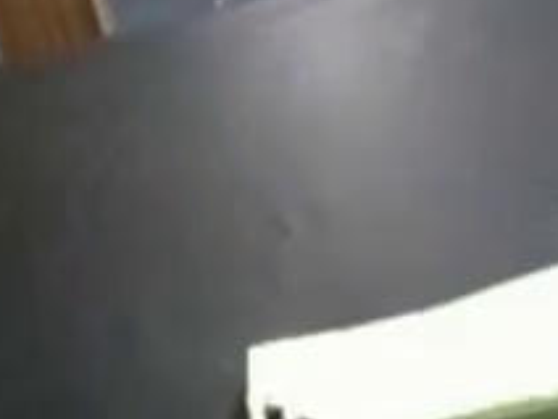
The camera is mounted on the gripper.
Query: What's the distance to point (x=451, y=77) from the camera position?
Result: I'd estimate 47.6 cm.
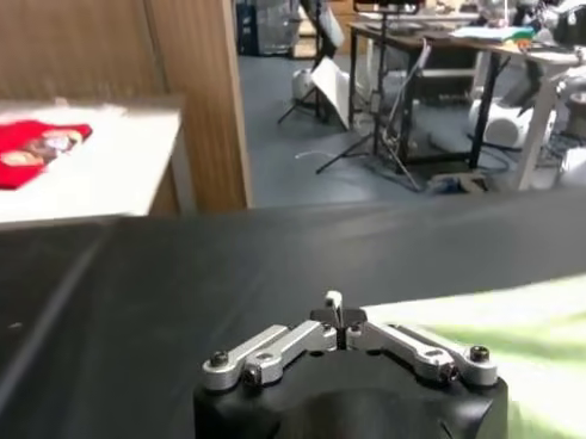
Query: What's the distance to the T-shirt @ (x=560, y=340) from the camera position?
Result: I'd estimate 28.1 cm.
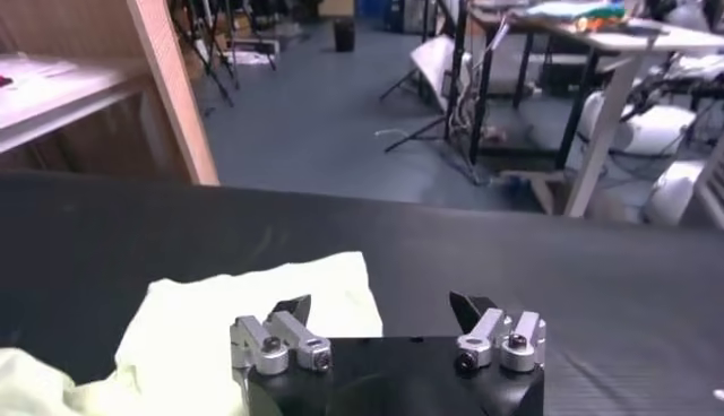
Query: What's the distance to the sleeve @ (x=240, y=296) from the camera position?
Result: I'd estimate 27.3 cm.
